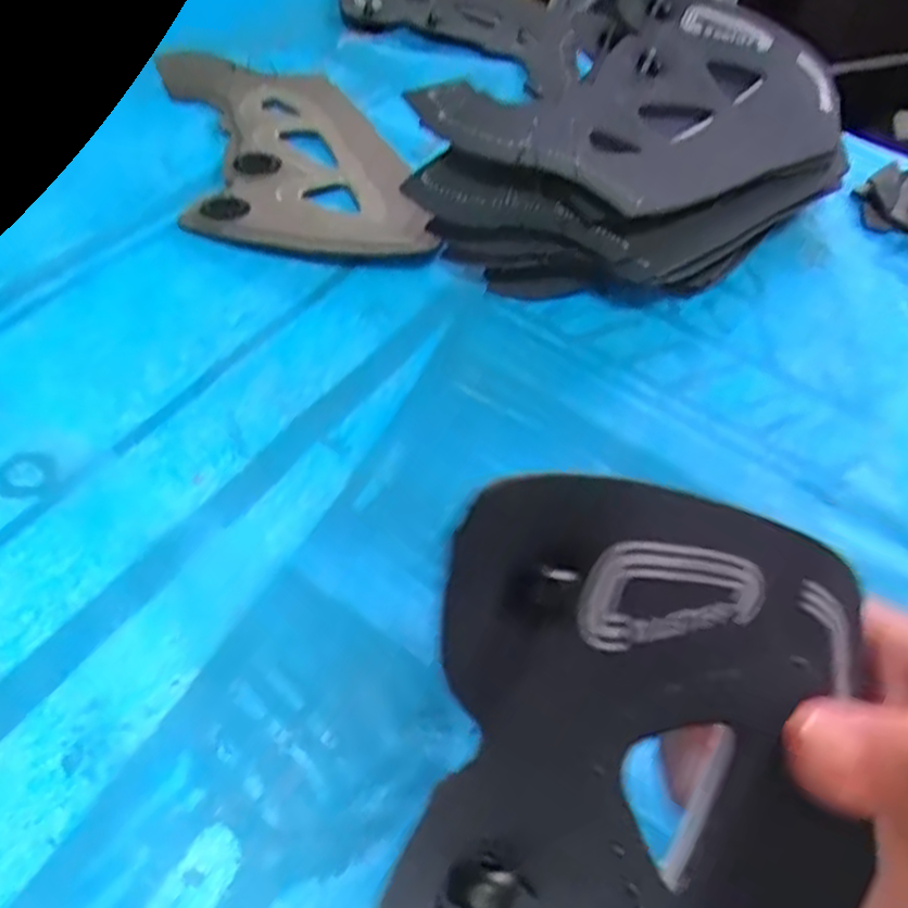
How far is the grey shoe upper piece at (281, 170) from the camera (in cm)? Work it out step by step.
Endpoints: (156, 59), (438, 247)
Real size ≈ 17.0 cm
Apparent size = sqrt((438 - 156)^2 + (247 - 59)^2) = 339 px
Focal length ≈ 850 px
Depth = focal length * real size / apparent size = 850 * 17.0 / 339 = 42.6 cm
